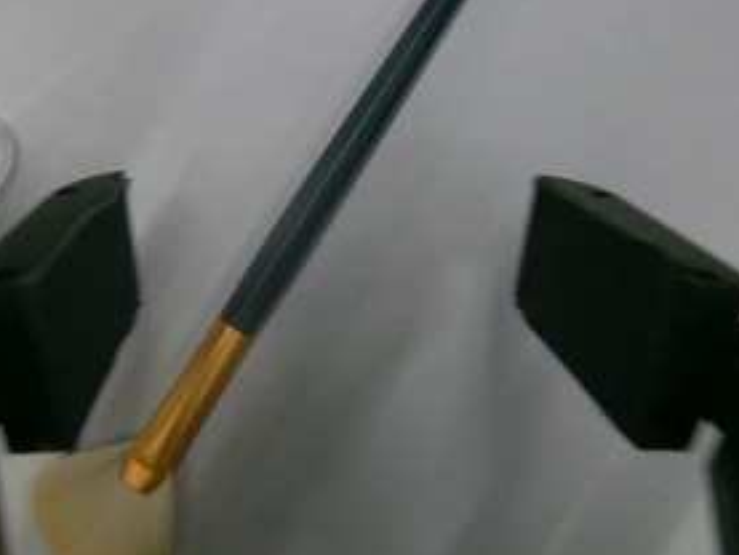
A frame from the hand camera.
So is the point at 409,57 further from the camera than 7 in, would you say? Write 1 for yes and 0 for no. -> 0
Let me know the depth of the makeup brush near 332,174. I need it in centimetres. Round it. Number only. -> 11
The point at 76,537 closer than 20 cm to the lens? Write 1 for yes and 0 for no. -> 1
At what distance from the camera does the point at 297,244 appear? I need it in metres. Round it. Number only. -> 0.11
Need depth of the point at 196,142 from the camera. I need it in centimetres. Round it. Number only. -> 11
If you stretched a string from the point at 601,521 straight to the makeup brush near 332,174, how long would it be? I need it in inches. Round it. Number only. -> 3
